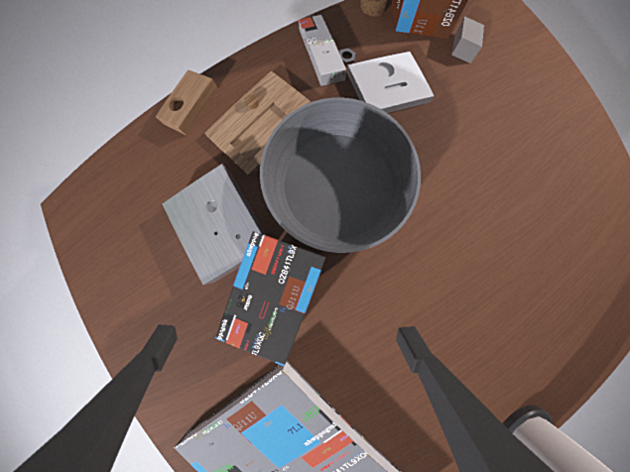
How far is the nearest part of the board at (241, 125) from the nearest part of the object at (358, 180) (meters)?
0.012
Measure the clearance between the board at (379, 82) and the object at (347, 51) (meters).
0.009
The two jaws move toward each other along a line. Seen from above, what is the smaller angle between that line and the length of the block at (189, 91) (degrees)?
60
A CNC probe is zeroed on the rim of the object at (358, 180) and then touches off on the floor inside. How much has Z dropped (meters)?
0.058
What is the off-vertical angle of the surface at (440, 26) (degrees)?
0
